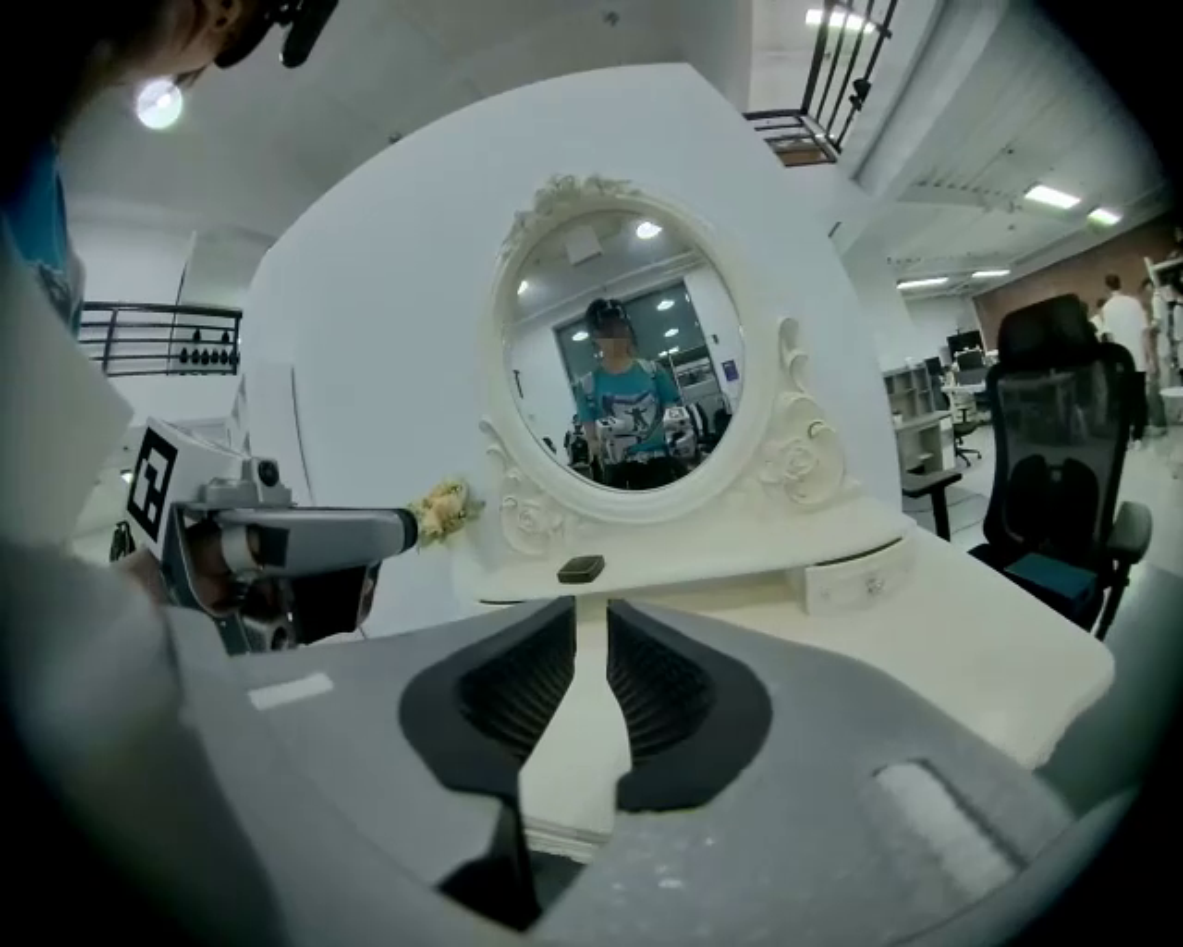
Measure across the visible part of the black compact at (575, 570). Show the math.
Physical size ≈ 7.3 cm
Edges: (558, 572), (602, 567)
Apparent size = √((602 - 558)² + (572 - 567)²) = 44 px
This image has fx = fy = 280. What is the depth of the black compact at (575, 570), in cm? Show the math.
Depth = focal length · physical size / apparent size = 280 · 7.3 / 44 = 46.5 cm
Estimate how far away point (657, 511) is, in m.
0.467
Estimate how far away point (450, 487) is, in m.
0.580
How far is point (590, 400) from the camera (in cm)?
53.2
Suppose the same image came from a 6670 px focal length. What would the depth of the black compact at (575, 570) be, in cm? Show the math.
Depth = focal length · physical size / apparent size = 6670 · 7.3 / 44 = 1106.6 cm
